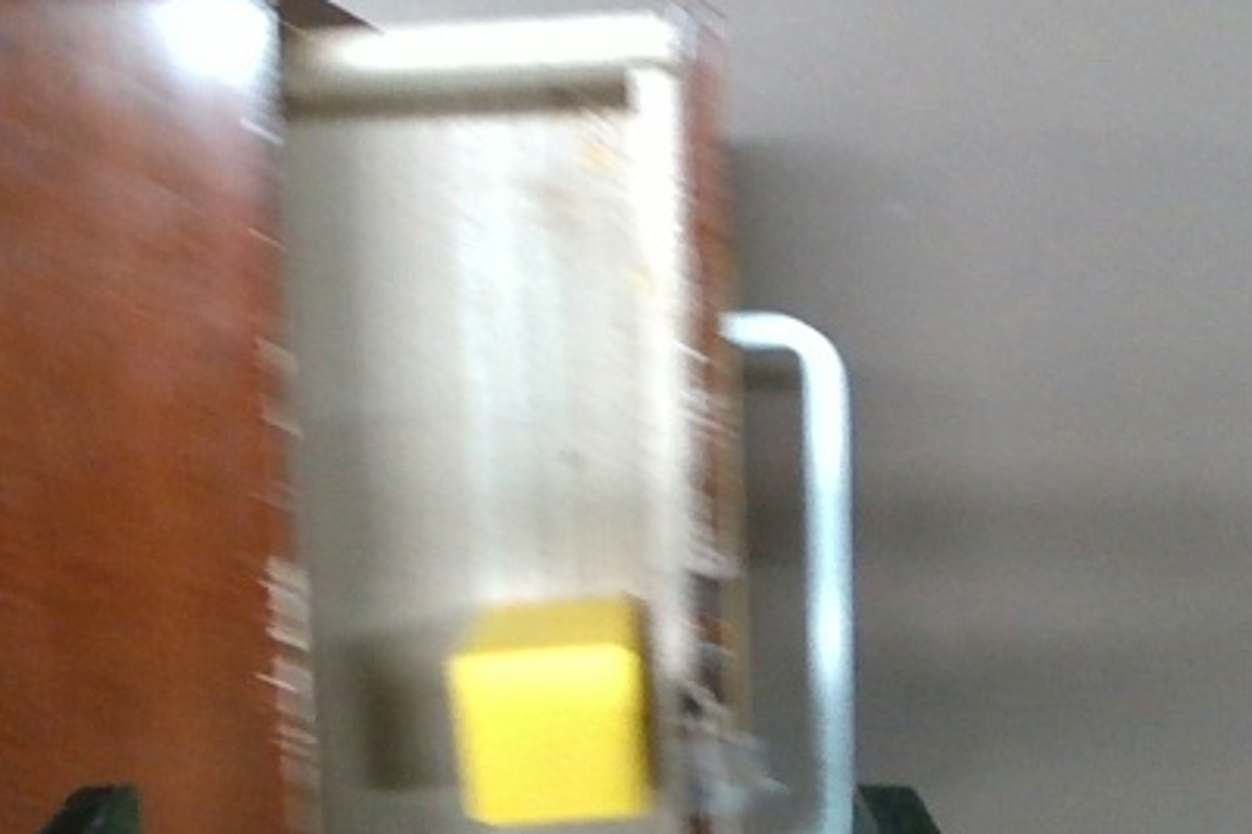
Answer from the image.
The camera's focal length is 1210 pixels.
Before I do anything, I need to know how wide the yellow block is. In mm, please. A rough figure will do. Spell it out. fifty-three millimetres
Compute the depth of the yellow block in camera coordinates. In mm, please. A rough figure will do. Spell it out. three hundred twenty-seven millimetres
